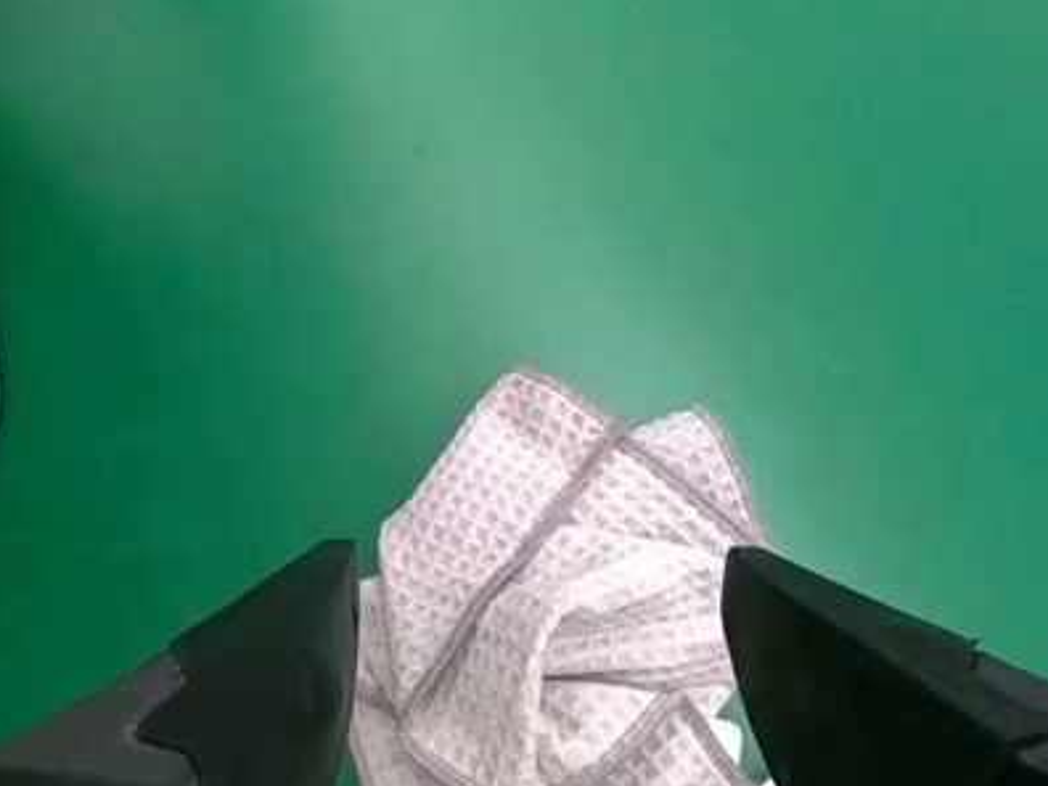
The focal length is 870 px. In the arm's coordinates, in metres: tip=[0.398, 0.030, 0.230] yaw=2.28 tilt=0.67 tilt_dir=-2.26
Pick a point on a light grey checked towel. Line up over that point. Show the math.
Light grey checked towel: at (567, 644)
Where the gripper would land: (572, 650)
Gap right in the image ≈ -0.001 m
Gap up in the image ≈ 0.002 m
Image right, in the arm's axes = (cos(yaw), sin(yaw)) = (cos(2.28), sin(2.28)) = (-0.651, 0.759)
Image up, in the arm's axes = (-sin(yaw), cos(yaw)) = (-0.759, -0.651)
Move = gap right × image right + gap up × image up = -0.001 × (-0.651, 0.759) + 0.002 × (-0.759, -0.651) = (-0.001, -0.002) m
Goal = tip + move = (0.398, 0.030) + (-0.001, -0.002) = (0.397, 0.028) m
Length of the move = √((-0.001)² + (-0.002)²) = 0.002 m
Lined up to begin with (within 0.02 m)? 0.002 < 0.02, so yes
